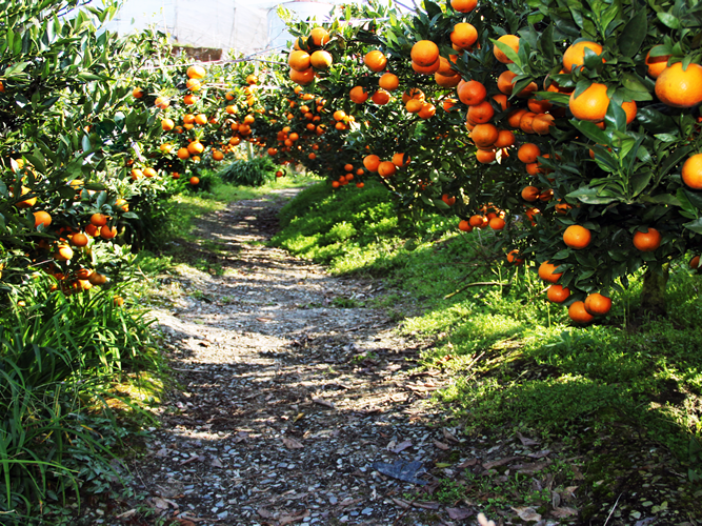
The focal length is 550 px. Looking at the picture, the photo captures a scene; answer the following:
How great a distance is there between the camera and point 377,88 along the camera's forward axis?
3.39m

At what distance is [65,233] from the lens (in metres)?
3.46

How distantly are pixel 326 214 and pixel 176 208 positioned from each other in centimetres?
304

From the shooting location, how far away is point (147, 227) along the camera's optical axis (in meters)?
8.06

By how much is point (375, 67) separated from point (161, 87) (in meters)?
3.97

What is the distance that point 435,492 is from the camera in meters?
2.91

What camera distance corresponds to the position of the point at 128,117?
8.87ft

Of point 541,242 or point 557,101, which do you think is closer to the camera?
point 557,101

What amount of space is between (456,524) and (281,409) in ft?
5.80

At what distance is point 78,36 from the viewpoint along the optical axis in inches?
113

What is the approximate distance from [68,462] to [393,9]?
2.96 meters

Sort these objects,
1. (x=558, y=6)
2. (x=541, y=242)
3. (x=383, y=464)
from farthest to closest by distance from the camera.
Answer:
(x=383, y=464)
(x=541, y=242)
(x=558, y=6)

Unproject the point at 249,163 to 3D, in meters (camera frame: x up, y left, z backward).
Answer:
(3.77, 3.83, -20.99)

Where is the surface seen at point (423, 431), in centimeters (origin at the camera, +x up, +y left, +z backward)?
(-109, -47, -357)

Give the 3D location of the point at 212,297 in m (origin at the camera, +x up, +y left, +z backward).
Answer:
(-0.44, 1.80, -7.19)

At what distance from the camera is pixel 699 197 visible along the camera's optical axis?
60.1 inches

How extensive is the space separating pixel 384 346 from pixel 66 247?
9.41 feet

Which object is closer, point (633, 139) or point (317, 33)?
point (633, 139)

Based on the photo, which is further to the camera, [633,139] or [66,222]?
[66,222]

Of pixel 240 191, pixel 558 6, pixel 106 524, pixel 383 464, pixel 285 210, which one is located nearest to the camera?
pixel 558 6

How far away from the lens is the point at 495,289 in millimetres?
5784

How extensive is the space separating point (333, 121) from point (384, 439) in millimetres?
5652

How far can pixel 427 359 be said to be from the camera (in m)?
4.73
